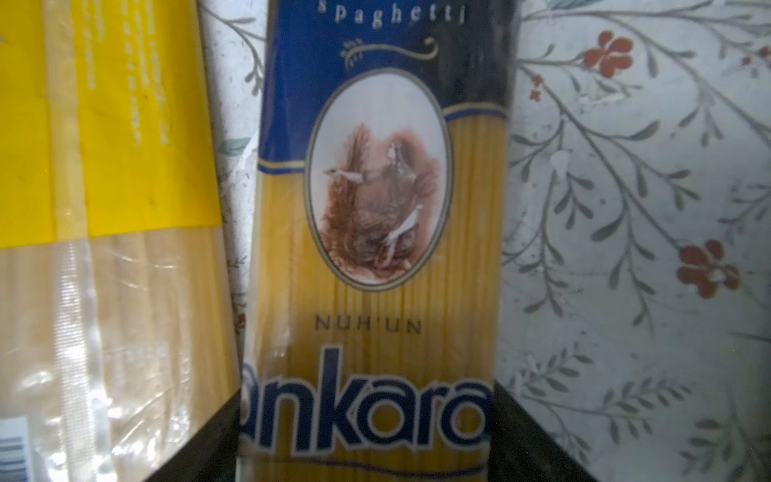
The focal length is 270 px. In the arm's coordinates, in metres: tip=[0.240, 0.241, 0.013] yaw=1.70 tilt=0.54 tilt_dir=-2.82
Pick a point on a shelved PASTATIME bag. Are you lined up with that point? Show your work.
Shelved PASTATIME bag: pixel (376, 74)
Going straight down, the gripper lands at: (370, 381)
Offset right in the image: about 0.006 m
Offset up in the image: about 0.088 m
Image right, in the arm's axes = (cos(yaw), sin(yaw)) = (cos(1.70), sin(1.70)) = (-0.129, 0.992)
Image up, in the arm's axes = (-sin(yaw), cos(yaw)) = (-0.992, -0.129)
Move = offset right * image right + offset up * image up = 0.006 * (-0.129, 0.992) + 0.088 * (-0.992, -0.129) = (-0.088, -0.005) m
New position = tip + move = (0.240, 0.241) + (-0.088, -0.005) = (0.152, 0.236) m
Distance to move = sqrt((-0.088)^2 + (-0.005)^2) = 0.088 m
Lined up (within 0.02 m)? 0.088 >= 0.02, so no
